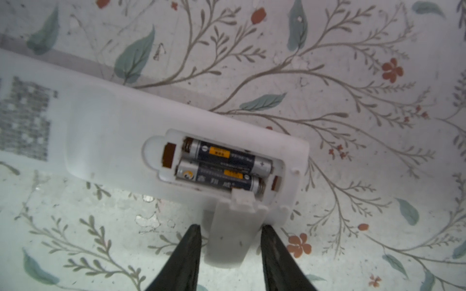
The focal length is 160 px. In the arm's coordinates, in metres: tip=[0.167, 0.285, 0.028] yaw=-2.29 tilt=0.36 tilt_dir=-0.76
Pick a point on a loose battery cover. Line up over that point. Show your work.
Loose battery cover: pixel (232, 241)
Where the gripper would land: (230, 234)
Gap right in the picture ≈ 0.001 m
Gap up in the picture ≈ -0.001 m
Picture right, in the arm's axes = (cos(yaw), sin(yaw)) = (cos(-2.29), sin(-2.29)) = (-0.659, -0.752)
Picture up, in the arm's axes = (-sin(yaw), cos(yaw)) = (0.752, -0.659)
Move = gap right * picture right + gap up * picture up = 0.001 * (-0.659, -0.752) + (-0.001) * (0.752, -0.659) = (-0.001, 0.000) m
Goal = tip + move = (0.167, 0.285) + (-0.001, 0.000) = (0.166, 0.285) m
Distance to move = sqrt((-0.001)^2 + 0.000^2) = 0.001 m
Lined up before moving (within 0.02 m)? 0.001 < 0.02, so yes
